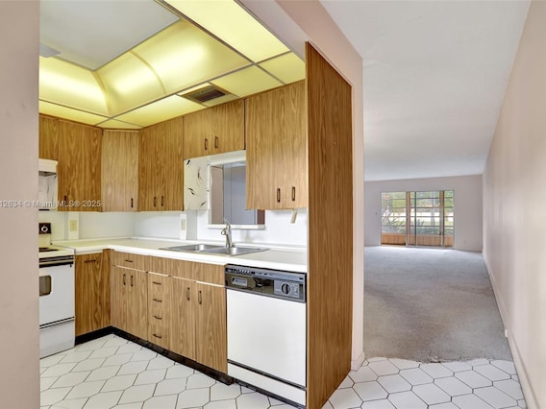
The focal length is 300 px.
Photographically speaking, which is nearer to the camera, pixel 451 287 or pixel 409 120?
pixel 409 120

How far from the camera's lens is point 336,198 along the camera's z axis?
6.65 feet

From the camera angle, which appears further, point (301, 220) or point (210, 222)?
point (210, 222)

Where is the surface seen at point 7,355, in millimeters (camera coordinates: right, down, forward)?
(-519, 296, 600)

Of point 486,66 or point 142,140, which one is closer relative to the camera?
point 486,66

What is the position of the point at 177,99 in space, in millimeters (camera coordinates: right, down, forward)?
(-833, -922, 2623)

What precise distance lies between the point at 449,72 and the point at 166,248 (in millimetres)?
3032

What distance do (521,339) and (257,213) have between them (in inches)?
89.7

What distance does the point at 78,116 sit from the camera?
3.08 metres

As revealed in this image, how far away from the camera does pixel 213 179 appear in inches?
121

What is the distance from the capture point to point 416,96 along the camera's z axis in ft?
10.2

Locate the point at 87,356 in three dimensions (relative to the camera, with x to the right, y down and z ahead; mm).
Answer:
(-1579, 1304, 2597)

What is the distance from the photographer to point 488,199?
18.6 ft

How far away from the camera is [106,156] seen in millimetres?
3451

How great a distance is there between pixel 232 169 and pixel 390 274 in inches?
168

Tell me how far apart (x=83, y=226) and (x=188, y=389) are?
241cm

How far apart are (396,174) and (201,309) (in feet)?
27.0

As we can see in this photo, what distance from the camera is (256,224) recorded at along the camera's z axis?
9.42 feet

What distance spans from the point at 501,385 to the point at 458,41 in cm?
247

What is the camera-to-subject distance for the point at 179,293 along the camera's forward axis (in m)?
2.40

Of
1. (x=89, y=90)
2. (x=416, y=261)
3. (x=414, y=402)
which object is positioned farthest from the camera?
(x=416, y=261)

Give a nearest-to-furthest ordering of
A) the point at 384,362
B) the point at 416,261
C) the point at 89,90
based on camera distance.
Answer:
the point at 384,362, the point at 89,90, the point at 416,261

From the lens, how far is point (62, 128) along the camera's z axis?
10.3ft
